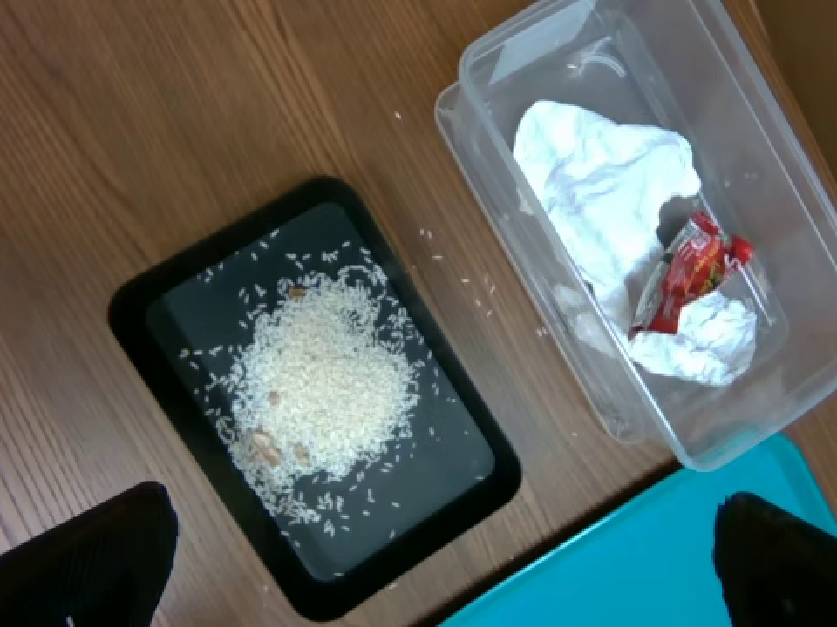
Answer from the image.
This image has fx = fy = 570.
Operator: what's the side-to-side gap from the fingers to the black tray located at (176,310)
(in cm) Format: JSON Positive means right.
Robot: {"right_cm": -19.8}
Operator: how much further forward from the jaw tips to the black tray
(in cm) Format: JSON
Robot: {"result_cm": 29.7}
